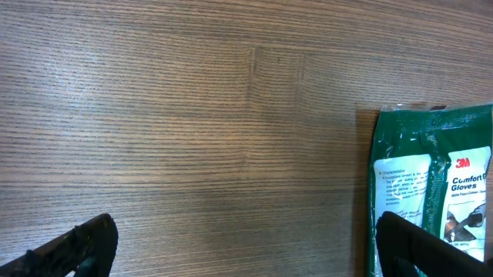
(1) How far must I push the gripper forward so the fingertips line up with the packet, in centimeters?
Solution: About 11.4cm along the axis.
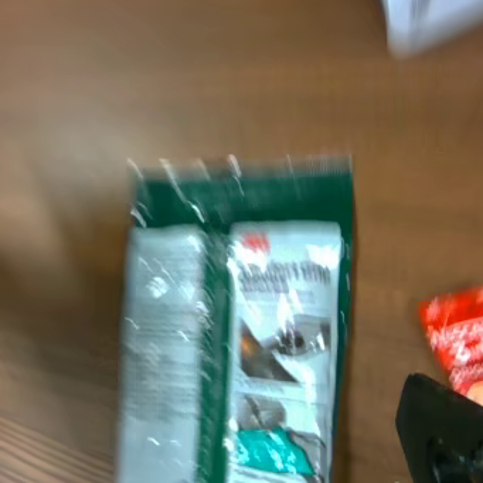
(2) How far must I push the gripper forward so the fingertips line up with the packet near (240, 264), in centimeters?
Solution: About 16.6cm along the axis.
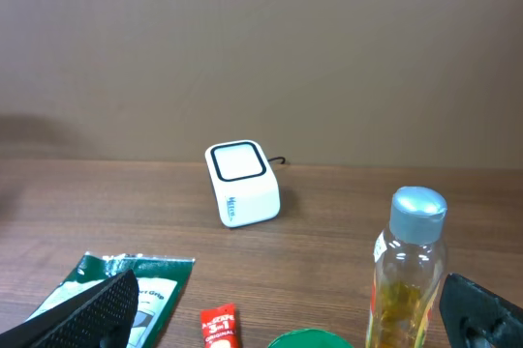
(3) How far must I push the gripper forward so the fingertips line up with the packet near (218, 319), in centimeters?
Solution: About 13.8cm along the axis.
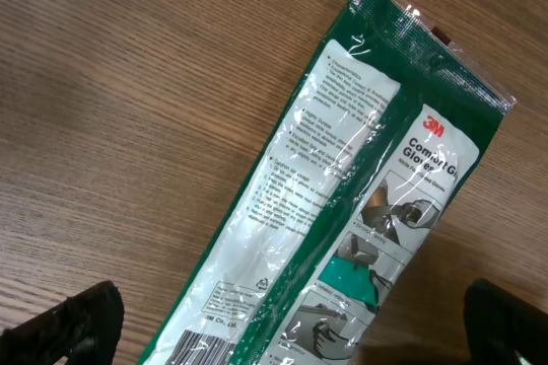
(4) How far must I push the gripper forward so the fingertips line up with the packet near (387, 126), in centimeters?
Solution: About 12.7cm along the axis.
